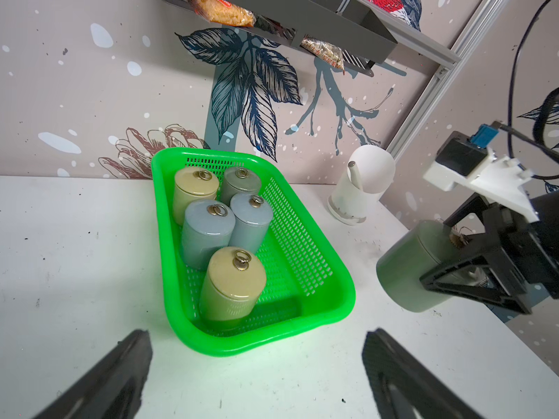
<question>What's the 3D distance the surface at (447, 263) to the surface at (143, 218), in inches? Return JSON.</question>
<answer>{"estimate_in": 17.9}</answer>
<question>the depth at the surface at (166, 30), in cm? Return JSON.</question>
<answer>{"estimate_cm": 40.1}</answer>
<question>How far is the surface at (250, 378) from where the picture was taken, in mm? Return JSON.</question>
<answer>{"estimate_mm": 307}</answer>
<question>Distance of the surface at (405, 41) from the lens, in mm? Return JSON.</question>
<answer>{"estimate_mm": 577}</answer>
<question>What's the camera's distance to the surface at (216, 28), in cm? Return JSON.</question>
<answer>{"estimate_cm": 43.6}</answer>
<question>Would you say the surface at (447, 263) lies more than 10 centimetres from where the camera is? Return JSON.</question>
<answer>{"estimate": true}</answer>
